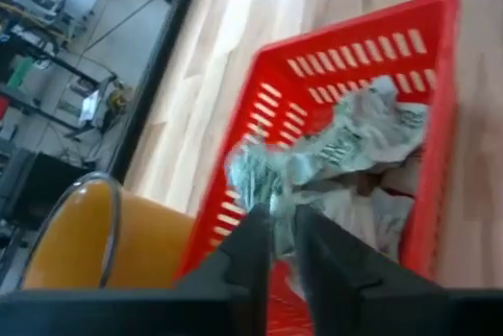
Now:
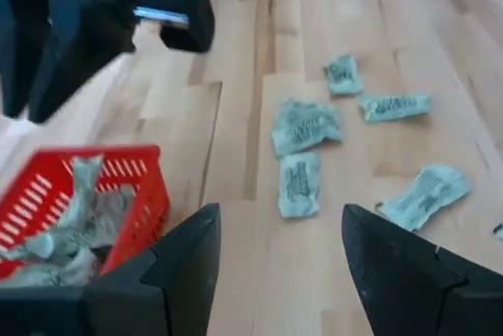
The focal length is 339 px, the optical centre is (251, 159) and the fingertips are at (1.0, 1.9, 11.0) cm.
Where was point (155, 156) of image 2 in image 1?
[449, 9]
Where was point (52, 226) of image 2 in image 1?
[294, 145]
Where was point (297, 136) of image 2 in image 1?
out of view
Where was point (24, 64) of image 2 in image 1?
out of view
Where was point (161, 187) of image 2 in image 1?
[451, 63]
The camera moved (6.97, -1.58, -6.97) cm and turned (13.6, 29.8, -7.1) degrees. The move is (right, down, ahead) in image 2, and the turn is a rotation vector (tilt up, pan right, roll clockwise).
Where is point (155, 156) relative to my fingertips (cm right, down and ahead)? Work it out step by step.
Same point in image 1: (449, 9)
Lens distortion: small
Without the rotation = (449, 9) rotated by (-13.6, -29.8, 7.1) degrees = (257, 123)
Disparity in x = 257 − 155 = 102 px
Pixels from centre = 257 − 251 = 6 px
Depth = (focal length × move right − pixels from centre × move ahead) / disparity = (339 × 6.97 − 6 × (-6.97)) / 102 = (2362.83 − (-41.82)) / 102 = 2404.65 / 102 = 23.6 cm
Right of the camera = (x − centre x) × depth / focal length = (155 − 251) × 23.6 / 339 = -6.7 cm
Down from the camera = (y − centre y) × depth / focal length = (156 − 159) × 23.6 / 339 = -0.2 cm
Offset = (right, down, depth) − fingertips = (-6.7, -0.2, 23.6) − (1.0, 1.9, 11.0) = (-7.7, -2.1, 12.6) cm
Between the fingers? no
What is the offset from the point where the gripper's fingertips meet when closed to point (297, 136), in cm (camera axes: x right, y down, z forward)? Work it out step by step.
Same point in image 1: out of view, so can't triangulate
Estimated depth ≈ 27.9 cm
Right of the camera = (x − centre x) × depth / focal length = (297 − 251) × 27.9 / 339 = 3.8 cm
Down from the camera = (y − centre y) × depth / focal length = (136 − 159) × 27.9 / 339 = -1.9 cm
Offset = (right, down, depth) − fingertips = (3.8, -1.9, 27.9) − (1.0, 1.9, 11.0) = (2.8, -3.8, 16.9) cm
Between the fingers? no
